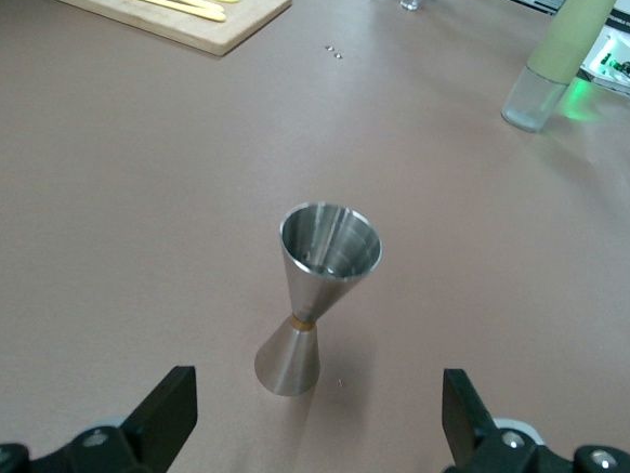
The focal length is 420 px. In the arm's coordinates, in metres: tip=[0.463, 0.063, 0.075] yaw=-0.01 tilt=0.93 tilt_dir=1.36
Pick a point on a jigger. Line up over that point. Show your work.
Jigger: pixel (318, 294)
Where the gripper would land: (287, 455)
Offset right in the picture ≈ -0.003 m
Offset up in the picture ≈ 0.035 m
Picture right, in the arm's axes = (cos(yaw), sin(yaw)) = (cos(-0.01), sin(-0.01)) = (1.000, -0.010)
Picture up, in the arm's axes = (-sin(yaw), cos(yaw)) = (0.010, 1.000)
Move = offset right × picture right + offset up × picture up = -0.003 × (1.000, -0.010) + 0.035 × (0.010, 1.000) = (-0.003, 0.035) m
Goal = tip + move = (0.463, 0.063) + (-0.003, 0.035) = (0.460, 0.098) m
Length of the move = √((-0.003)² + 0.035²) = 0.035 m
Lined up already (within 0.02 m)? 0.035 ≥ 0.02, so no
